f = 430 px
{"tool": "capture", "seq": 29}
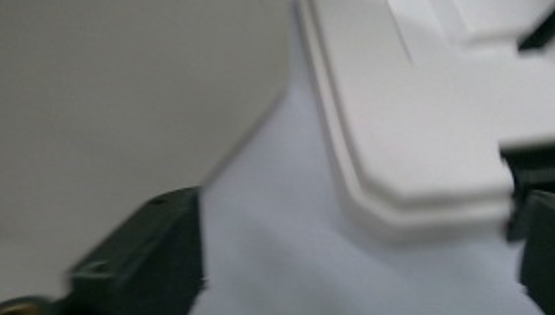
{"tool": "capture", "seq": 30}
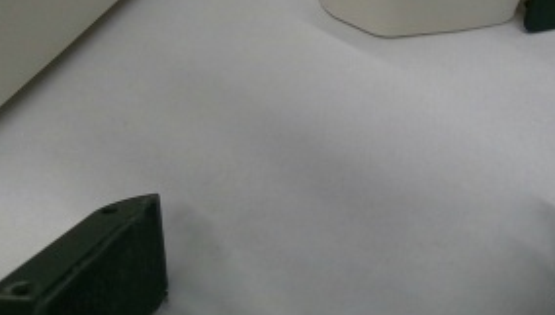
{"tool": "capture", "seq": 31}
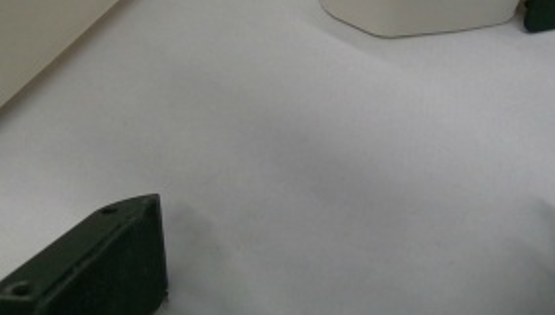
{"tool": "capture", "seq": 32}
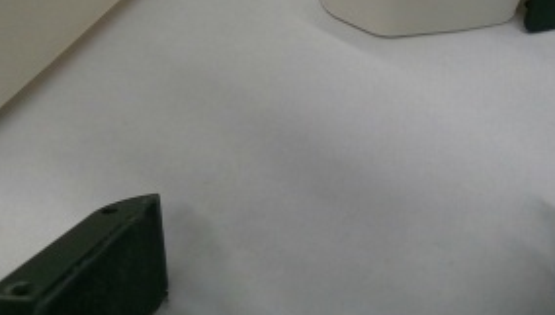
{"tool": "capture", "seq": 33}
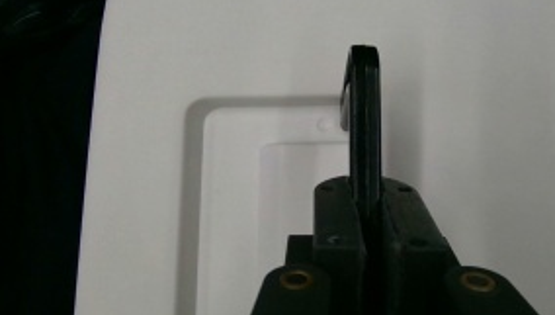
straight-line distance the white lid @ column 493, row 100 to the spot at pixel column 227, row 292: 10.8 cm
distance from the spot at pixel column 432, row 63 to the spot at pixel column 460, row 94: 1.5 cm
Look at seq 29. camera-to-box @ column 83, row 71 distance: 11.5 cm
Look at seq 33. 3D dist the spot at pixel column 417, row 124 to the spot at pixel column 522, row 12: 5.8 cm
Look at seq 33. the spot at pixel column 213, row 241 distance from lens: 14.2 cm
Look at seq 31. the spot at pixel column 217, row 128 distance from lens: 12.2 cm
